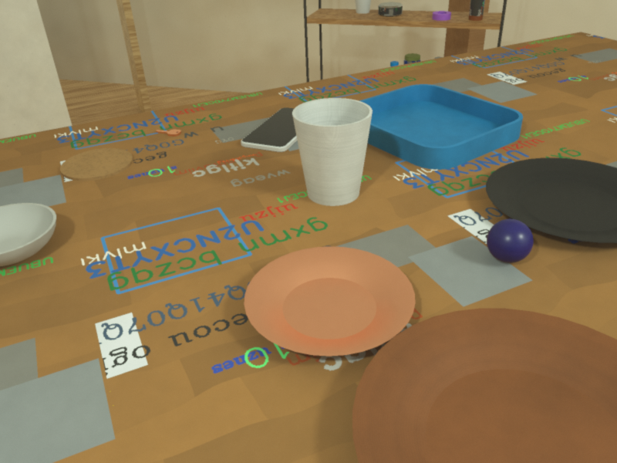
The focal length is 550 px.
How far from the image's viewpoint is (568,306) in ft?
1.590

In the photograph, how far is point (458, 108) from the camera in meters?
0.884

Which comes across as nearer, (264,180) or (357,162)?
(357,162)

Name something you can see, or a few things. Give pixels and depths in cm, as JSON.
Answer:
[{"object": "tray", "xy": [439, 126], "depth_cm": 83.4}, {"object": "plate", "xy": [329, 301], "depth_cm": 49.7}, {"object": "cup", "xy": [332, 147], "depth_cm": 59.8}]

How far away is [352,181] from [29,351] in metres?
0.368

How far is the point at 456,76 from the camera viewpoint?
3.420 feet

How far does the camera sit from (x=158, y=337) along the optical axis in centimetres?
47.1

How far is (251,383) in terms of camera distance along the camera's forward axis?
0.424m

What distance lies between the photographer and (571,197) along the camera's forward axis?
636mm

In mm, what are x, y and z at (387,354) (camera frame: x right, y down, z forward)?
(60, 93, 416)

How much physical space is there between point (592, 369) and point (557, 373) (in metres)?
0.024

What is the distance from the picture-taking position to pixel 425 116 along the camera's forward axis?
86.8cm

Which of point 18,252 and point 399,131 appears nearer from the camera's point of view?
point 18,252

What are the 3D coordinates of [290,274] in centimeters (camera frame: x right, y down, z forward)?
(-1.7, 4.1, 52.2)

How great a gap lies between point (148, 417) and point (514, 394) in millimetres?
267

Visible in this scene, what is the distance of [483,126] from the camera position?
82.8 cm

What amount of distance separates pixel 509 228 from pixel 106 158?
549 millimetres

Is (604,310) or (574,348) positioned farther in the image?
(604,310)
